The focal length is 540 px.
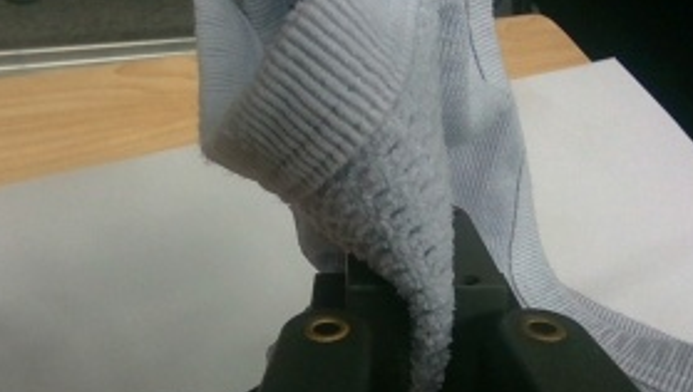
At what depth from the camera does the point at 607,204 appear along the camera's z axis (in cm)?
43.2

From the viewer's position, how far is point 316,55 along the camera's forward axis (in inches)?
2.66

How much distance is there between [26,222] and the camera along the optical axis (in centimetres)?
27.9

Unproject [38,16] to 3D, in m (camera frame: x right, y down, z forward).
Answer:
(-0.664, -0.387, 1.186)

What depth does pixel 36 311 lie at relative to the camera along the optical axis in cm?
25.5

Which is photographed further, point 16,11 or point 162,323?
point 16,11

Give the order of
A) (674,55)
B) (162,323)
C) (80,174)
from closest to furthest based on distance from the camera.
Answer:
(162,323) < (80,174) < (674,55)

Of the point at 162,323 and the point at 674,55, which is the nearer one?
the point at 162,323

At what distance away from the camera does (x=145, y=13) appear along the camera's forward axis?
4.223 ft

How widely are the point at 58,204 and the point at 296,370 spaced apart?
27.0 cm

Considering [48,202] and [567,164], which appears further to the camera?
[567,164]

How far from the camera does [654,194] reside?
0.462 metres

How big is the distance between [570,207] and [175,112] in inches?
11.91

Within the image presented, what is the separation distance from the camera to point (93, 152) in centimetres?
33.9

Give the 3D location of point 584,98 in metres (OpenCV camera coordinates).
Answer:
(0.226, -0.093, 0.514)

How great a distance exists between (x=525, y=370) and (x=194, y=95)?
1.197 ft

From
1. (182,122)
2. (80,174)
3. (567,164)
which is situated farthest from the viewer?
(567,164)

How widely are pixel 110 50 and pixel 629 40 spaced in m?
1.123

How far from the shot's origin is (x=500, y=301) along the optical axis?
0.277ft

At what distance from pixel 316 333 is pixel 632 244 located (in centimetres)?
41.0

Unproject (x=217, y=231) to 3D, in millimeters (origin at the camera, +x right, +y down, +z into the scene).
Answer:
(-74, 21, 311)

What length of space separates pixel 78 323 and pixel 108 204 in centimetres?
7.0

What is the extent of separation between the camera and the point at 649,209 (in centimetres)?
44.7
